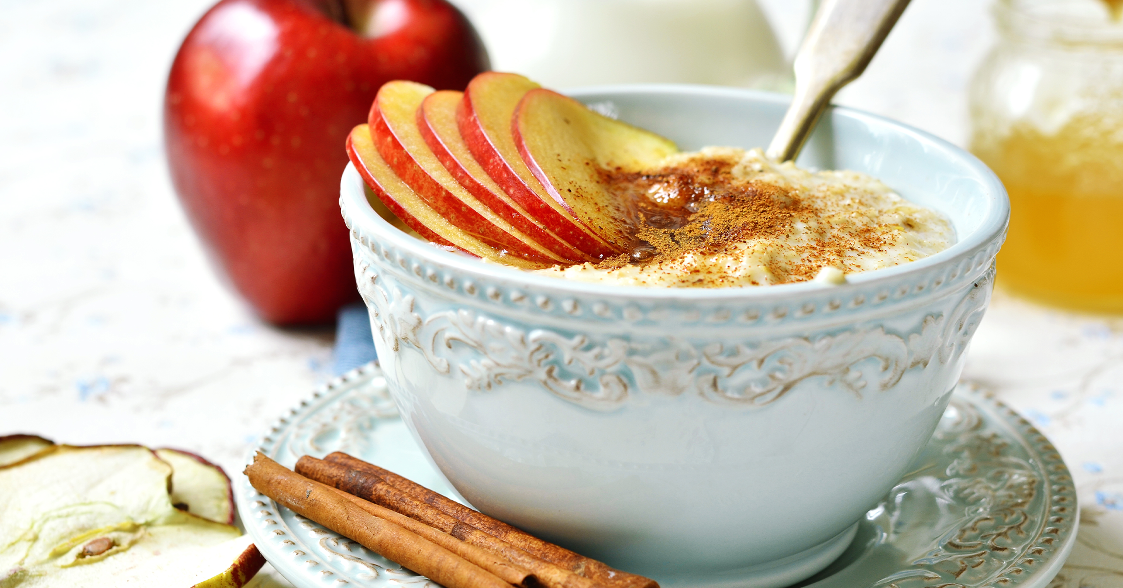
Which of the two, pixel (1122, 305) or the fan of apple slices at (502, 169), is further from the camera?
pixel (1122, 305)
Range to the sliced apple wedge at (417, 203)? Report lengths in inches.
11.9 inches
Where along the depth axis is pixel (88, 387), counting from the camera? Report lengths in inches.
15.7 inches
